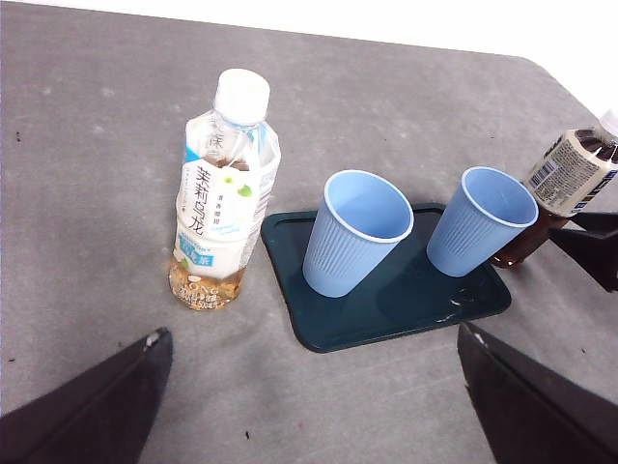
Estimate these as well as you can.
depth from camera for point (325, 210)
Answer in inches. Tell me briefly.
Point (325, 210) appears at a camera distance of 14.2 inches.
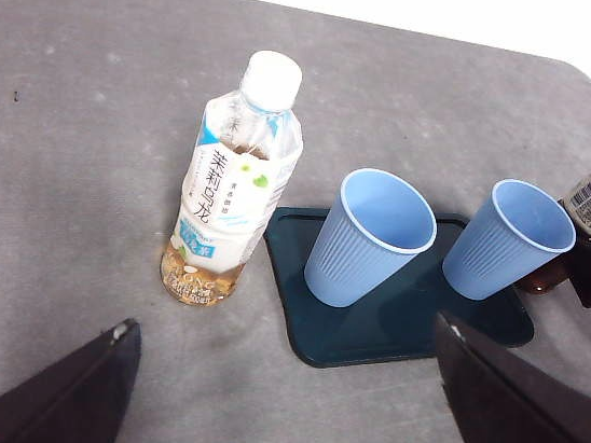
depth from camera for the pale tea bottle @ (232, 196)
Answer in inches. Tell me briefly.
The pale tea bottle @ (232, 196) appears at a camera distance of 11.5 inches.
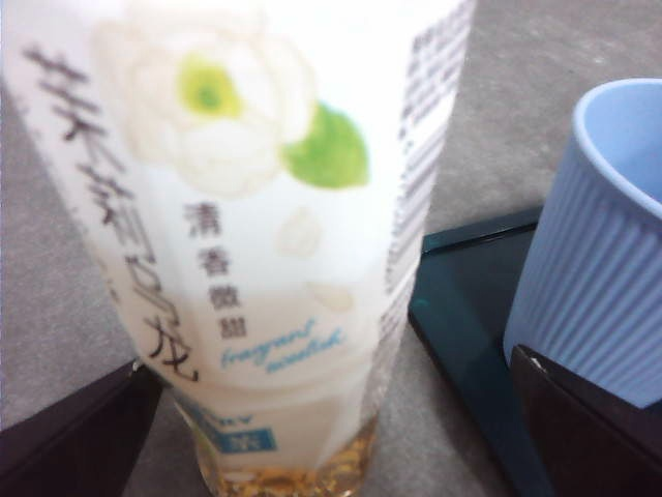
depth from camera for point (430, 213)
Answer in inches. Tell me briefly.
Point (430, 213) appears at a camera distance of 10.6 inches.
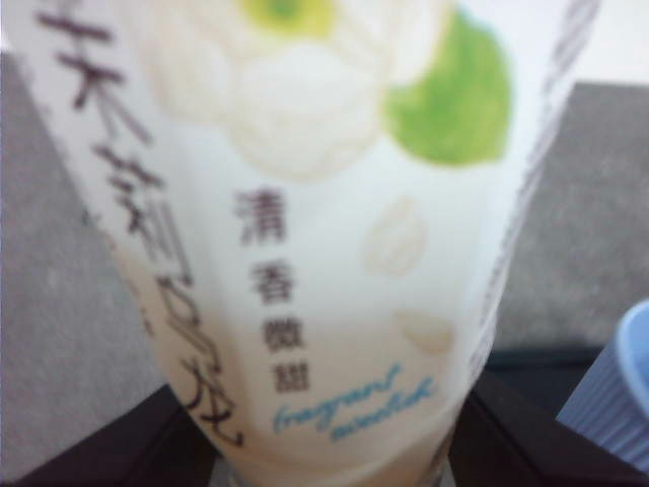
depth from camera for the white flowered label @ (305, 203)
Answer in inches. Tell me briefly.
The white flowered label @ (305, 203) appears at a camera distance of 1.9 inches.
